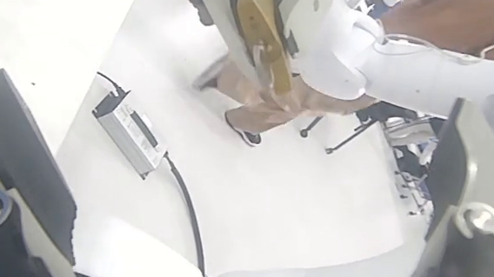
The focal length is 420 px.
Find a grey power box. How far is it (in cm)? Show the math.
Pixel: (130, 130)
Endpoints: (105, 97), (158, 166)
Size in pixels = sqrt((158 - 105)**2 + (166 - 97)**2) = 87 px
True size ~ 27.7 cm
Distance = focal length * true size / size in pixels = 420 * 27.7 / 87 = 133.7 cm
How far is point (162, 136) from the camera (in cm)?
143.6
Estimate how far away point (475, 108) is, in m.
0.115
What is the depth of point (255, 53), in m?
0.167
